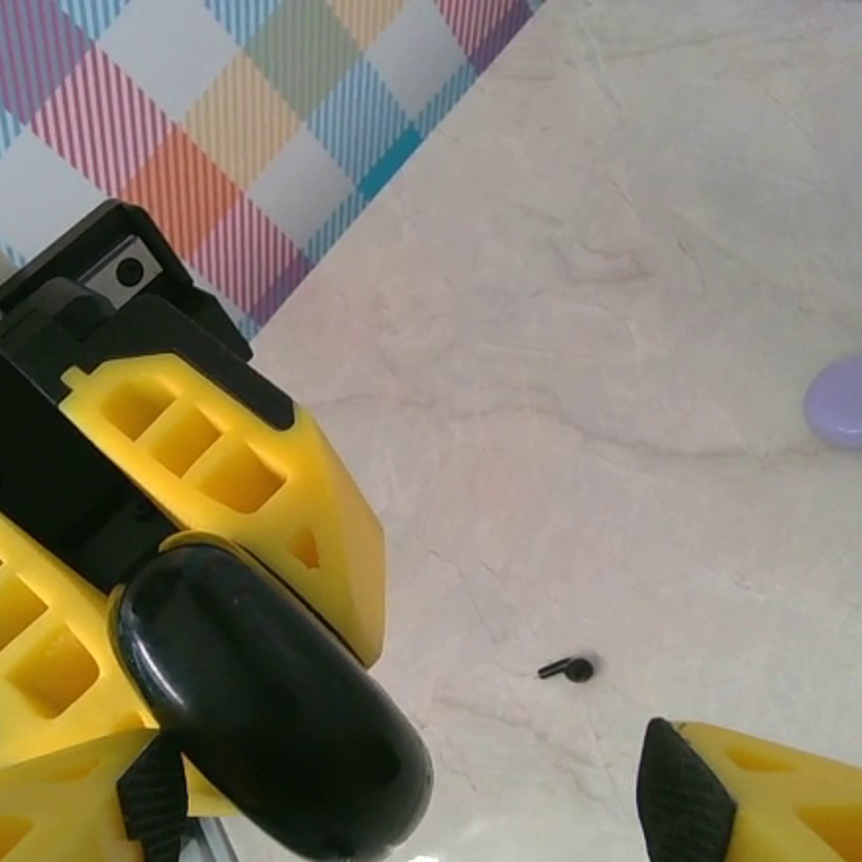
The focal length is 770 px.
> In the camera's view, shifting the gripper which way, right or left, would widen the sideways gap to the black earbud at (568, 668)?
left
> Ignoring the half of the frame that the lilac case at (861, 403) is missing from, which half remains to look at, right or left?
right
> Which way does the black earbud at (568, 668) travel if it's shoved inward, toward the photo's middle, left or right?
left
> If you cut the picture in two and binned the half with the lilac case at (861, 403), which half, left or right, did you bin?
right
